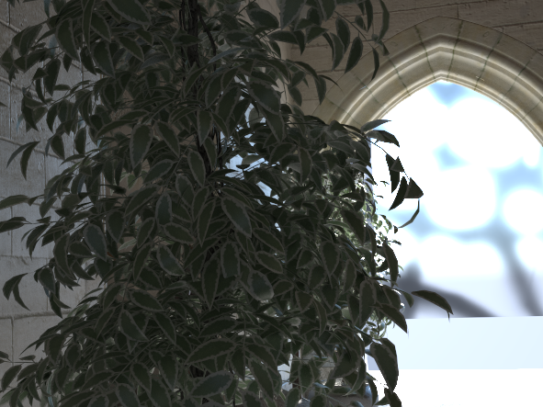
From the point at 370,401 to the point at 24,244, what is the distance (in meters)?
3.00

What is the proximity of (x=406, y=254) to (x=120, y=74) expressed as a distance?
6227 millimetres

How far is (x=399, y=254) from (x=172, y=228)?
642cm

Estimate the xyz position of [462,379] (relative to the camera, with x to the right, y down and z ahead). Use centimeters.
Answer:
(172, 159, 736)

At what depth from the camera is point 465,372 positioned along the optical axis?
7.96m

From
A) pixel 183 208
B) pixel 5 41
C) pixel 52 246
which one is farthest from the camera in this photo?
pixel 52 246

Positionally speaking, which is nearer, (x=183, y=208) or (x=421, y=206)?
(x=183, y=208)

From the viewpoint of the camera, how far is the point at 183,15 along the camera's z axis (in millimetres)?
1381

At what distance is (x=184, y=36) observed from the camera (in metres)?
1.27

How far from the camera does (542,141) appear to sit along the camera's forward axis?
18.5 ft

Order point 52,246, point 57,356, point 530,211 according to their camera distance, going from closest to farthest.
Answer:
1. point 57,356
2. point 52,246
3. point 530,211

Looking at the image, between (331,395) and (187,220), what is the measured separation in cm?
355

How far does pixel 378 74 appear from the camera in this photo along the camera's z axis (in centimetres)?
568

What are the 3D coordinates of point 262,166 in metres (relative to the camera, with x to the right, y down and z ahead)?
(-0.02, -0.07, 1.51)

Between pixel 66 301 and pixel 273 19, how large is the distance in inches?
42.3

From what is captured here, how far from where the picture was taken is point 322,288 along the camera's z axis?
1262 mm

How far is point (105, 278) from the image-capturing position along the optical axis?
1158 mm

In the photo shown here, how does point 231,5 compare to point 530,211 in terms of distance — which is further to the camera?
point 530,211

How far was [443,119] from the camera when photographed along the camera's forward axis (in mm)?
7421

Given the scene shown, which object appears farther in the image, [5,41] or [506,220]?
[506,220]

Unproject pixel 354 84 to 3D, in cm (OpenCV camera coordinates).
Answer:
(57, -83, 572)

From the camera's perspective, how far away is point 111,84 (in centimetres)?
129

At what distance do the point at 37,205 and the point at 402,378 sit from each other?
606 cm
